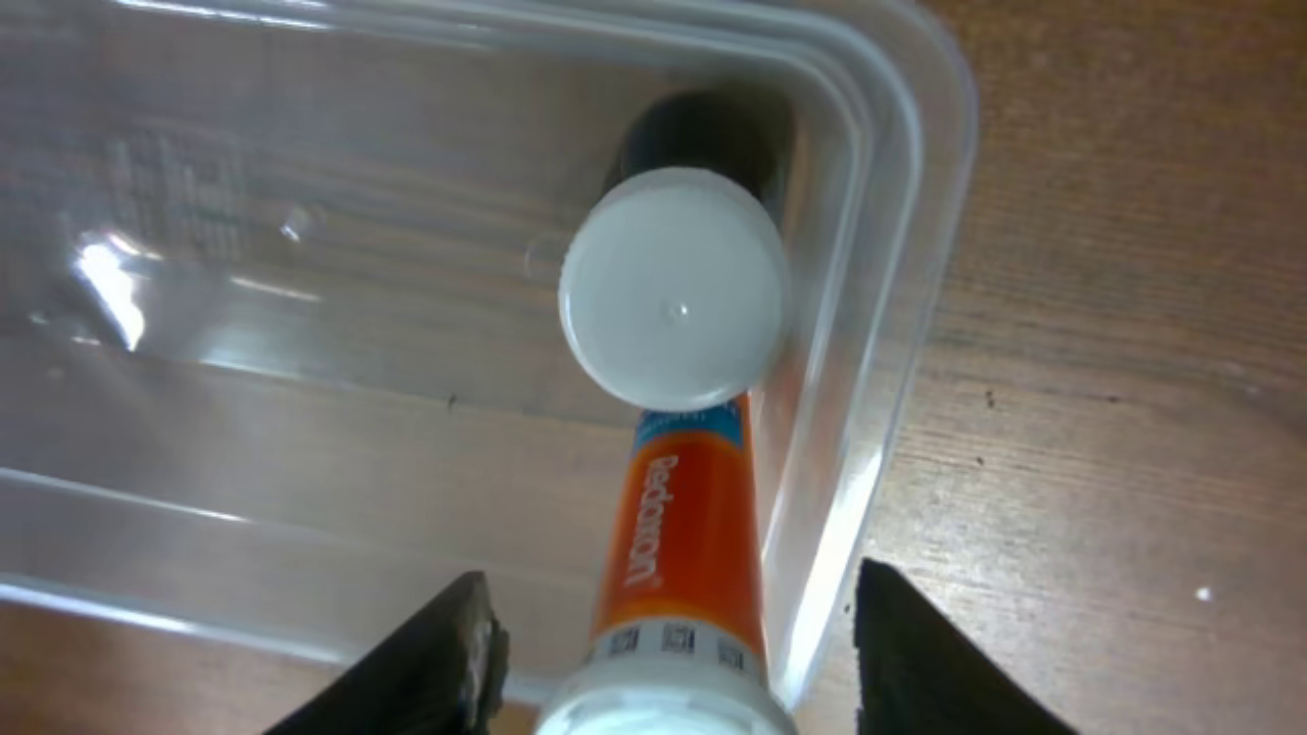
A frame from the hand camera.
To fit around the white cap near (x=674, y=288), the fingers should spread 3cm.
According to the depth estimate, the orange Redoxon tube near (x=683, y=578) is 9cm from the camera.
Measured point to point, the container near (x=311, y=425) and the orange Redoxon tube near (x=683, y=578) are 19cm apart.
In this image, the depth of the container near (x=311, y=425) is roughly 23cm.
